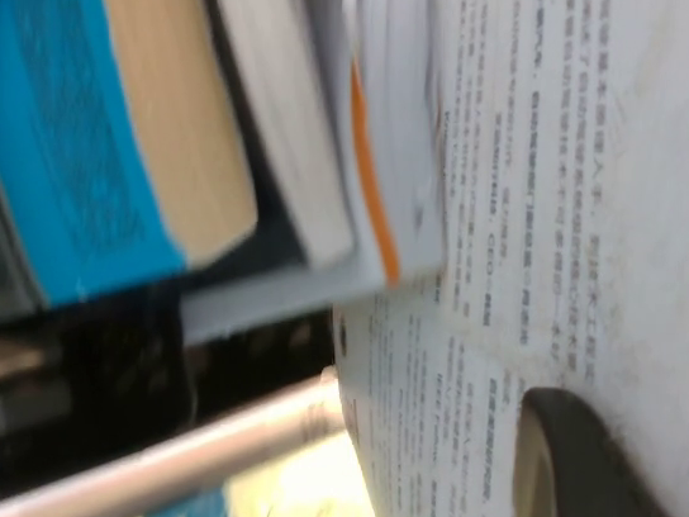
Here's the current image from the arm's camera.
The camera is separated from the spot at x=4, y=458 by 33.6cm.
The spot at x=233, y=492 lies at roughly 39.0cm from the camera.
A straight line from the spot at x=137, y=506 to the spot at x=233, y=492 would be 5.1cm long.
Comparing how far the spot at x=137, y=506 and the spot at x=298, y=81 are from the camera, the farther is the spot at x=137, y=506.
The depth of the spot at x=70, y=375 is 37.2cm.
The straight-line distance between the spot at x=165, y=412 and the spot at x=70, y=375 is 5.0cm.
